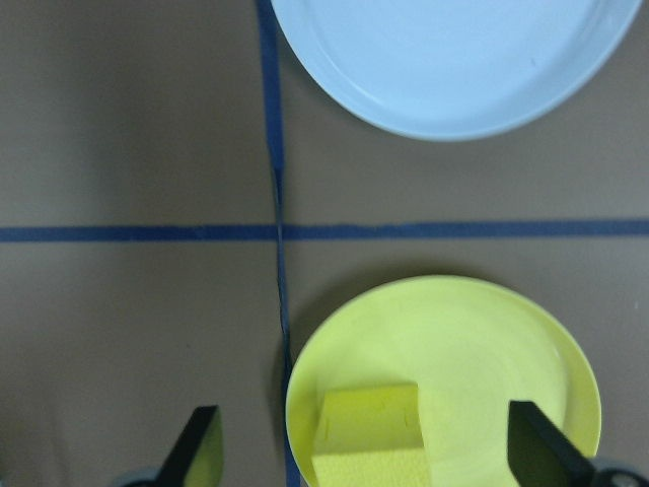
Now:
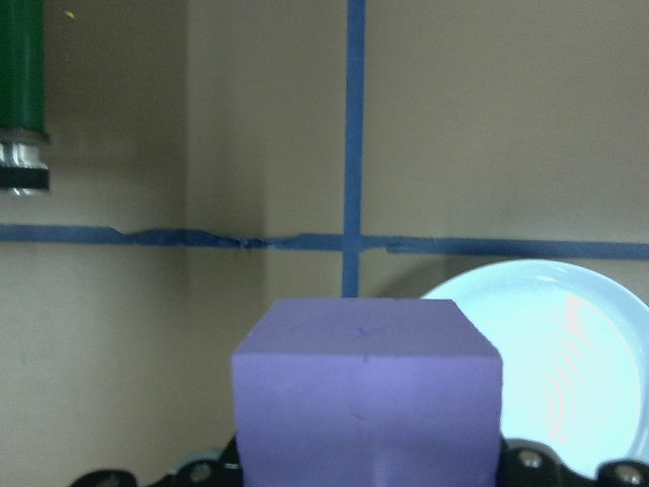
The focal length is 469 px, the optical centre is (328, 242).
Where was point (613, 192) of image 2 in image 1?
out of view
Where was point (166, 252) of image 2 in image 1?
out of view
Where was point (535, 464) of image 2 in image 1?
on the gripper
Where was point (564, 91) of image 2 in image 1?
out of view
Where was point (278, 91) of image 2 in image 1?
out of view
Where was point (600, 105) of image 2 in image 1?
out of view
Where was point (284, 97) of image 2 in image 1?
out of view
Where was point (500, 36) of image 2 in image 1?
out of view
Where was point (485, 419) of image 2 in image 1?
moved
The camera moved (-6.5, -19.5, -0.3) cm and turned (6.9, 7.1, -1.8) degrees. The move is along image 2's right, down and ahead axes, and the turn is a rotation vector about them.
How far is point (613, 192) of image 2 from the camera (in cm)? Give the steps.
In image 1: out of view, so can't triangulate
Depth by eye ≈ 26.8 cm
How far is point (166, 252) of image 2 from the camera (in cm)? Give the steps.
In image 1: out of view, so can't triangulate
Depth by eye ≈ 27.1 cm
